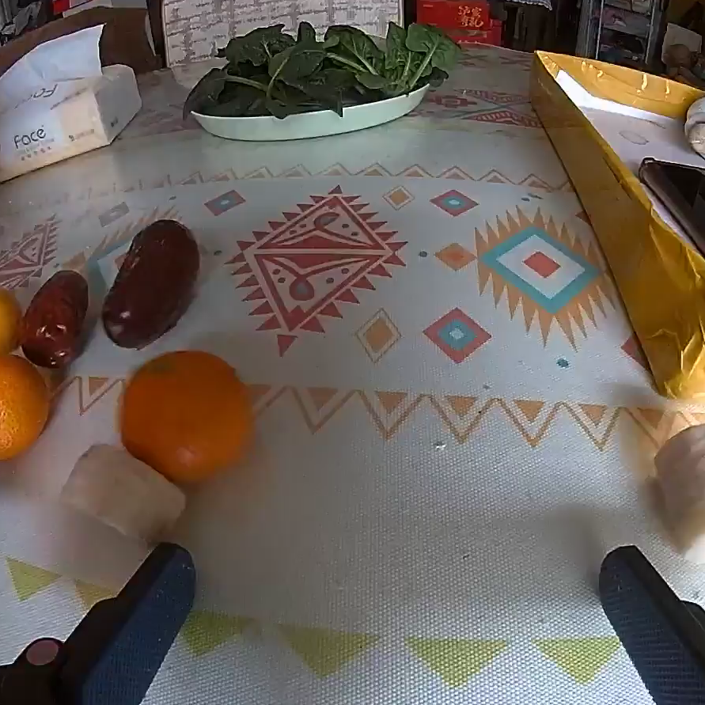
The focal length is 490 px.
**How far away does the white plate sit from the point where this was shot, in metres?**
0.247

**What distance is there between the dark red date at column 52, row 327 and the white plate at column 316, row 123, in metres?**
0.191

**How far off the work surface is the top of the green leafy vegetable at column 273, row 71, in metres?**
0.058

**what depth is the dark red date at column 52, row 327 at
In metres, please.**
0.137

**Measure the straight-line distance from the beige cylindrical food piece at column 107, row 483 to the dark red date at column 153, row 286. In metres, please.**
0.075

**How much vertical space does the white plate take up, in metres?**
0.018

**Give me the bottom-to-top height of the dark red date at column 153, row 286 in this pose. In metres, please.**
0.030

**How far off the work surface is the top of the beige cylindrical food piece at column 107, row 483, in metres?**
0.029

